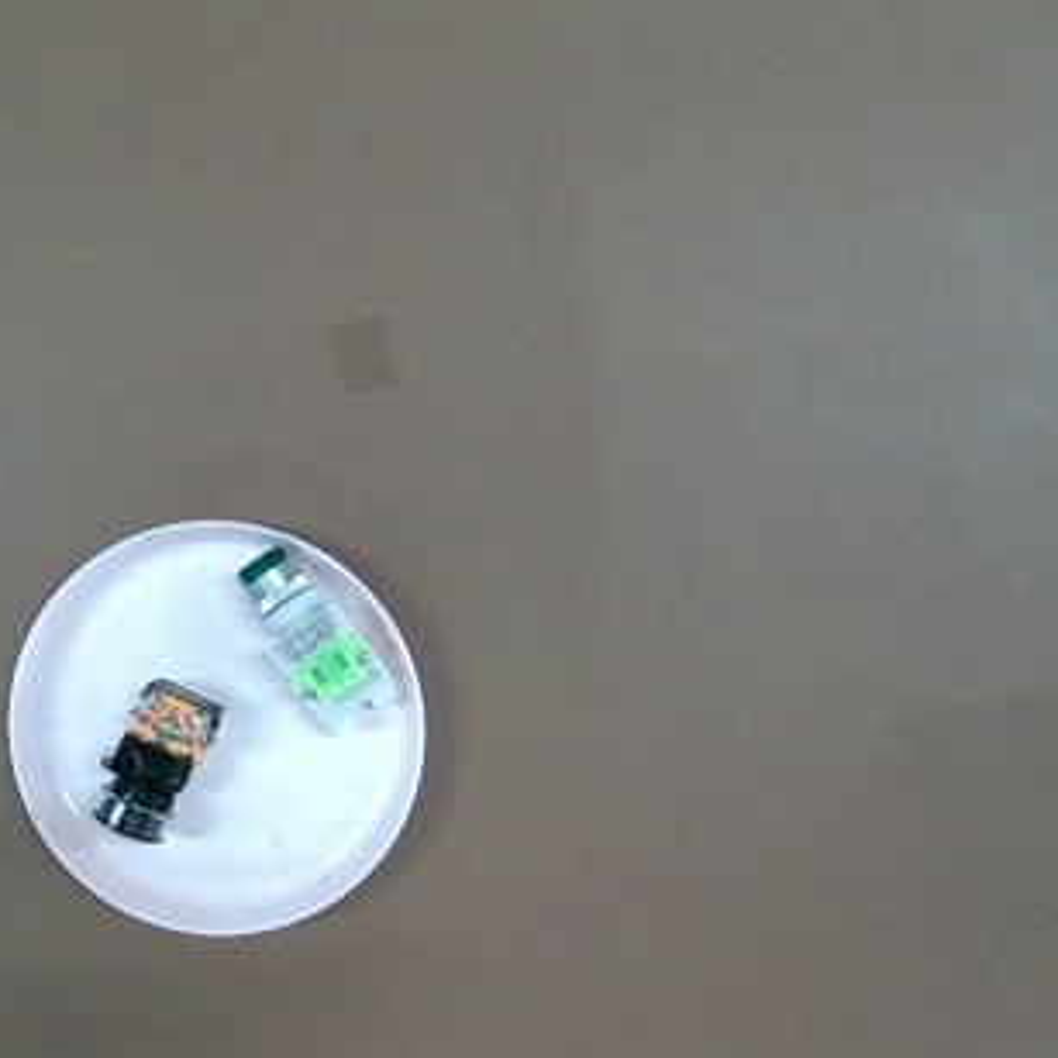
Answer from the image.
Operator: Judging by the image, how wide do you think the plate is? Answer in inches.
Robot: Around 7.3 inches
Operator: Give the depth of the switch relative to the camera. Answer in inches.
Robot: Around 22.8 inches
